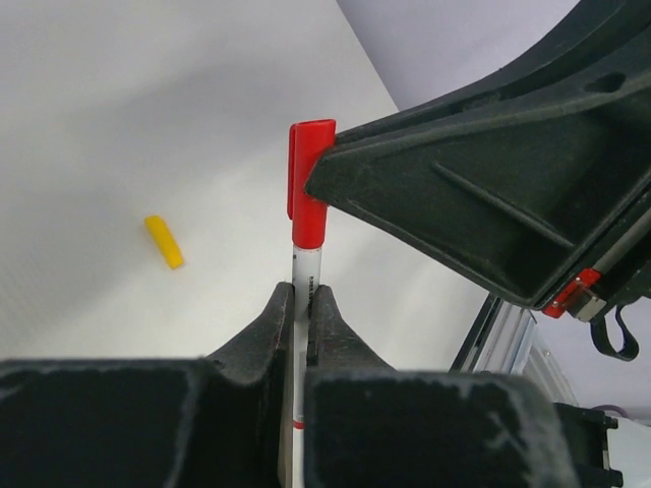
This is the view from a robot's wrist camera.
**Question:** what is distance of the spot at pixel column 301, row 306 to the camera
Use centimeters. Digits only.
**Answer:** 12.5

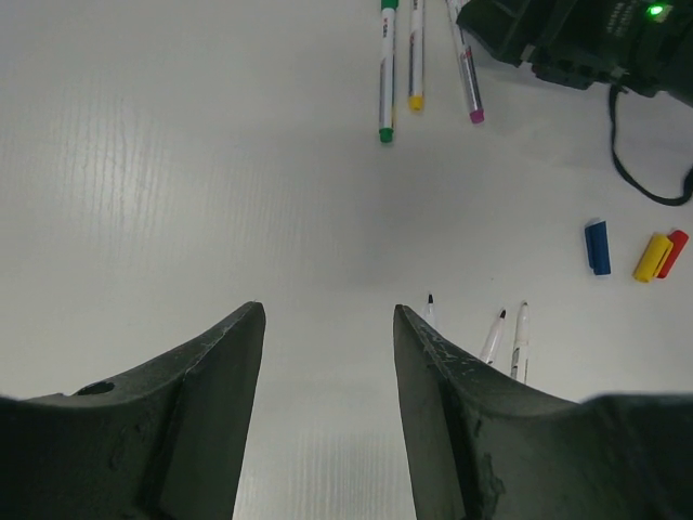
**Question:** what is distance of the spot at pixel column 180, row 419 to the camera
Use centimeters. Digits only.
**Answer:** 7.3

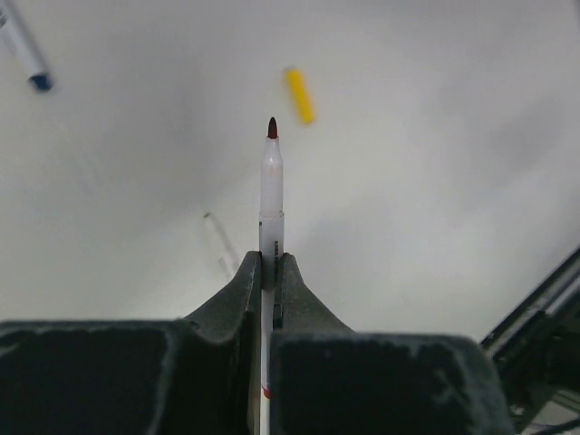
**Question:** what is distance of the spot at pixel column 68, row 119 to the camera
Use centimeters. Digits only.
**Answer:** 22.2

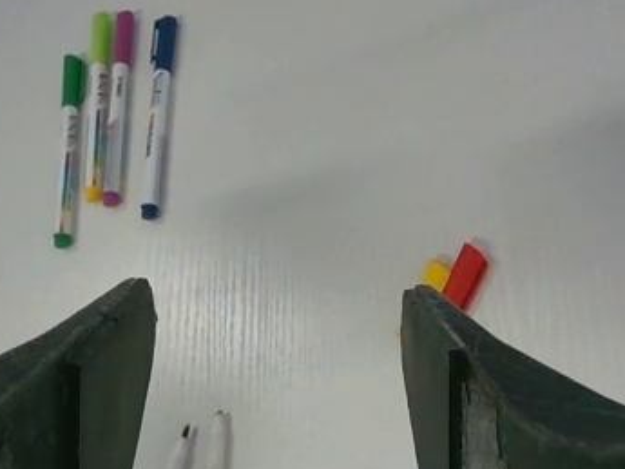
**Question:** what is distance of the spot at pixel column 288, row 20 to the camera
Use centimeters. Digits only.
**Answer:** 43.4

